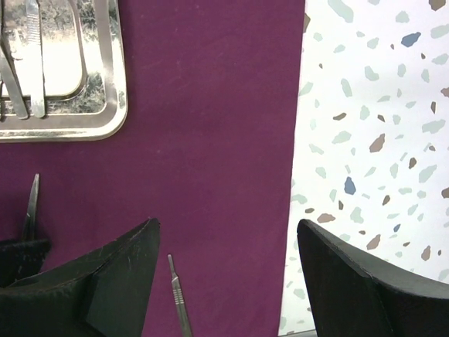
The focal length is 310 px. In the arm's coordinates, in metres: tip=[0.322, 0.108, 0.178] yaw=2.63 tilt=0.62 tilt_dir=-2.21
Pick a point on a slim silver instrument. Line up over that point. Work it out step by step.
Slim silver instrument: at (175, 282)
Spot straight below the gripper: (215, 165)
Error right in the image ≈ -0.046 m
Error up in the image ≈ -0.136 m
Image right, in the arm's axes = (cos(yaw), sin(yaw)) = (cos(2.63), sin(2.63)) = (-0.872, 0.490)
Image up, in the arm's axes = (-sin(yaw), cos(yaw)) = (-0.490, -0.872)
Move = error right × image right + error up × image up = -0.046 × (-0.872, 0.490) + (-0.136) × (-0.490, -0.872) = (0.107, 0.096) m
New position = tip + move = (0.322, 0.108) + (0.107, 0.096) = (0.429, 0.204) m
Length of the move = √(0.107² + 0.096²) = 0.144 m
Lined up before the move (within 0.02 m)? 0.144 ≥ 0.02, so no
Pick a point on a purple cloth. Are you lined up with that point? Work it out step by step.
Purple cloth: at (198, 160)
Spot straight below the gripper: (215, 165)
Error right in the image ≈ -0.017 m
Error up in the image ≈ 0.005 m
Image right, in the arm's axes = (cos(yaw), sin(yaw)) = (cos(2.63), sin(2.63)) = (-0.872, 0.490)
Image up, in the arm's axes = (-sin(yaw), cos(yaw)) = (-0.490, -0.872)
Move = error right × image right + error up × image up = -0.017 × (-0.872, 0.490) + 0.005 × (-0.490, -0.872) = (0.012, -0.013) m
New position = tip + move = (0.322, 0.108) + (0.012, -0.013) = (0.334, 0.095) m
Length of the move = √(0.012² + (-0.013)²) = 0.018 m
Lined up (within 0.02 m)? 0.018 < 0.02, so yes
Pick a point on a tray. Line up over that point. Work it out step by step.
Tray: at (83, 53)
Spot straight below the gripper: (215, 165)
Error right in the image ≈ -0.114 m
Error up in the image ≈ 0.103 m
Image right, in the arm's axes = (cos(yaw), sin(yaw)) = (cos(2.63), sin(2.63)) = (-0.872, 0.490)
Image up, in the arm's axes = (-sin(yaw), cos(yaw)) = (-0.490, -0.872)
Move = error right × image right + error up × image up = -0.114 × (-0.872, 0.490) + 0.103 × (-0.490, -0.872) = (0.049, -0.146) m
New position = tip + move = (0.322, 0.108) + (0.049, -0.146) = (0.371, -0.038) m
Length of the move = √(0.049² + (-0.146)²) = 0.154 m
Lined up before the move (within 0.02 m)? 0.154 ≥ 0.02, so no
